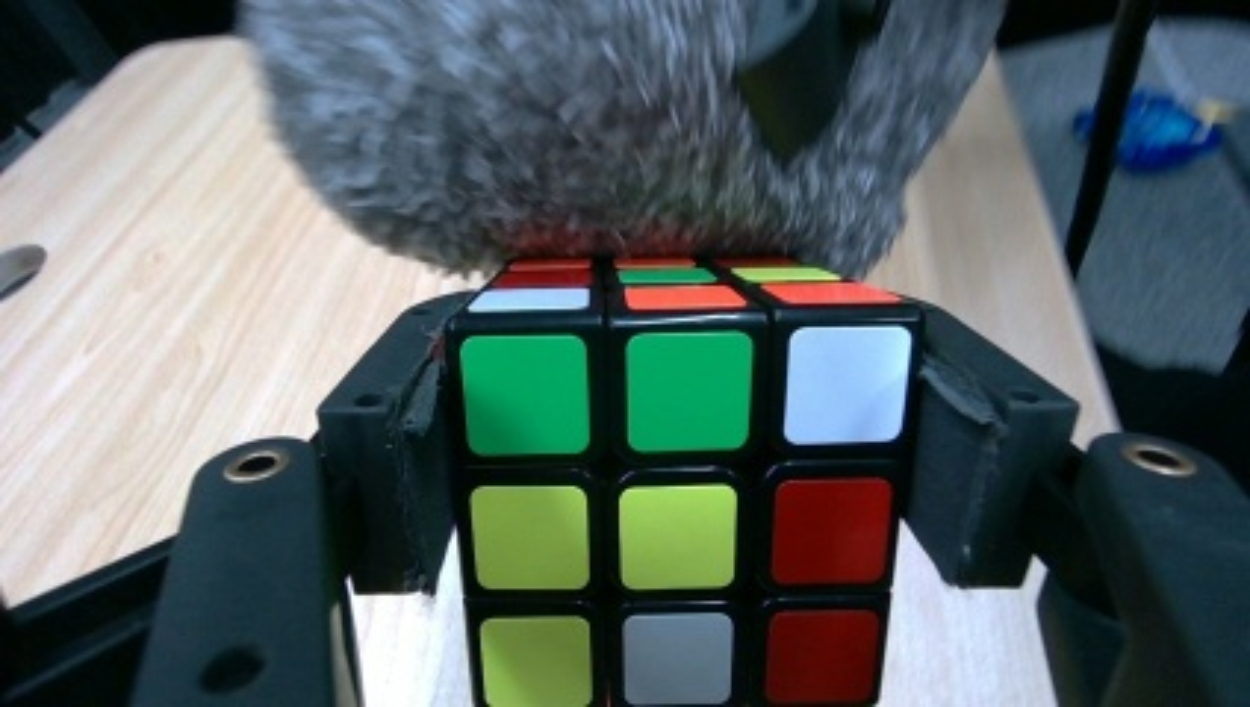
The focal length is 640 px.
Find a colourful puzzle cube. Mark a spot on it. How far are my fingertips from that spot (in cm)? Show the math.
Where the fingertips would meet: pixel (682, 365), depth ≈ 11.2 cm
Colourful puzzle cube: pixel (679, 487), depth ≈ 8.0 cm
Ahead = object depth - fingertip depth = 8.0 - 11.2 = -3.2 cm
Right of the fingertips ≈ -0.3 cm
Down from the fingertips ≈ 1.5 cm
Total distance = √(ahead² + right² + down²) = √((-3.2)² + (-0.3)² + 1.5²) = 3.5 cm
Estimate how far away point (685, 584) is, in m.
0.083
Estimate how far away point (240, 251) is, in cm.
32.5
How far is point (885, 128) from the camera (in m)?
0.113
